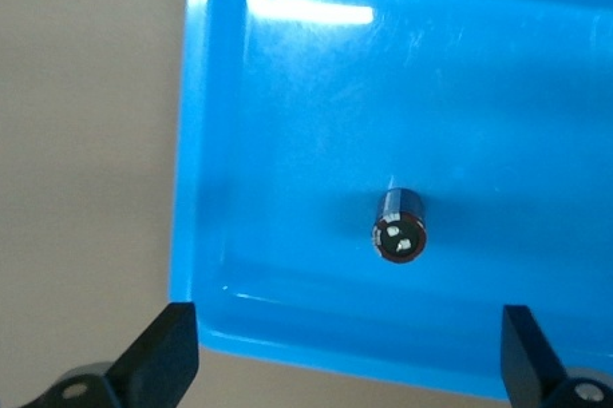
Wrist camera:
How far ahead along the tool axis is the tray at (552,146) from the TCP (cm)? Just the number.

16

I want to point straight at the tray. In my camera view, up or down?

up

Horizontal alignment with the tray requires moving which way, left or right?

right

